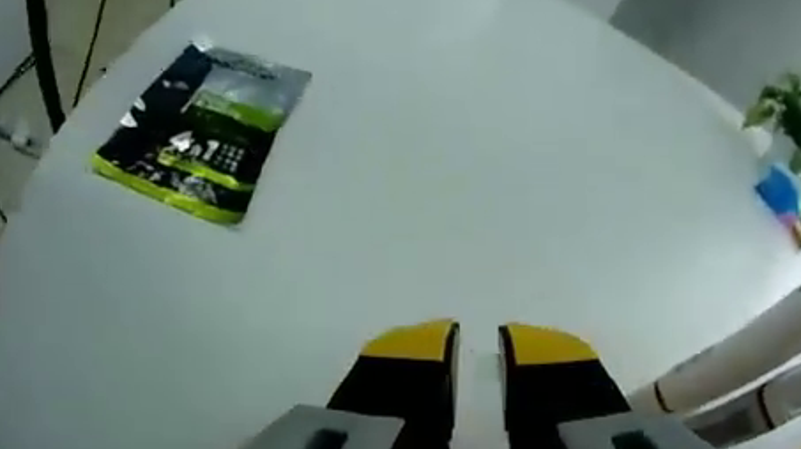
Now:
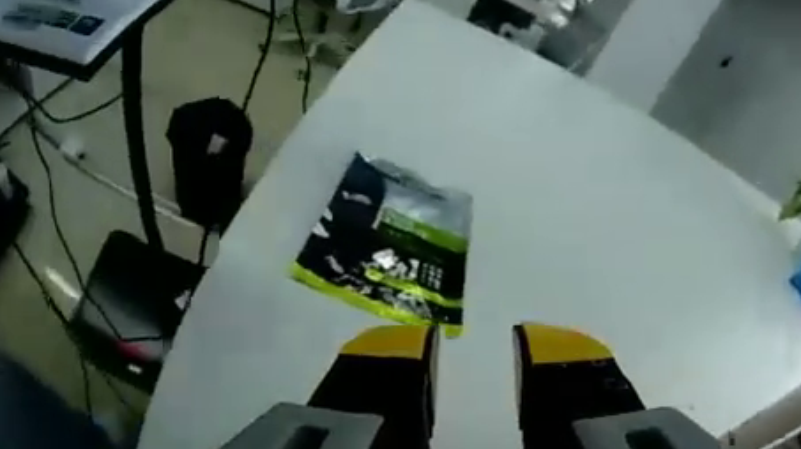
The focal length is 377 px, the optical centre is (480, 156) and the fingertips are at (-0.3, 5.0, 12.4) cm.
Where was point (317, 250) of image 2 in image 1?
[122, 141]
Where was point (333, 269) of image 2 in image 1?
[129, 158]
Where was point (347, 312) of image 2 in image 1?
[135, 200]
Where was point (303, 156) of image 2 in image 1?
[147, 54]
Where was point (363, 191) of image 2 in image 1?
[185, 78]
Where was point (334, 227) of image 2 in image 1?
[145, 117]
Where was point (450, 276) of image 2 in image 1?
[250, 157]
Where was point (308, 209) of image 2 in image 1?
[125, 102]
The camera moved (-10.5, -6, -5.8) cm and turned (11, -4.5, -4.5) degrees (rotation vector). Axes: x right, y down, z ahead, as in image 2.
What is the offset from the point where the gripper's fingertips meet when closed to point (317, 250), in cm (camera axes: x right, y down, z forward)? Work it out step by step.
Match in image 1: (122, 141)
Lens distortion: too large to triangulate
Depth by eye: about 23.2 cm
Right of the camera: about -11.1 cm
Down from the camera: about 6.4 cm
Offset = (right, down, depth) - fingertips = (-11.1, 6.4, 23.2) - (-0.3, 5.0, 12.4) = (-10.8, 1.4, 10.8) cm
Between the fingers? no
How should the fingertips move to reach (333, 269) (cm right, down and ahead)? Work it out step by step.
Match in image 1: (129, 158)
Lens distortion: too large to triangulate
Depth by eye: about 22.7 cm
Right of the camera: about -9.7 cm
Down from the camera: about 7.5 cm
Offset = (right, down, depth) - fingertips = (-9.7, 7.5, 22.7) - (-0.3, 5.0, 12.4) = (-9.4, 2.5, 10.3) cm
Between the fingers? no
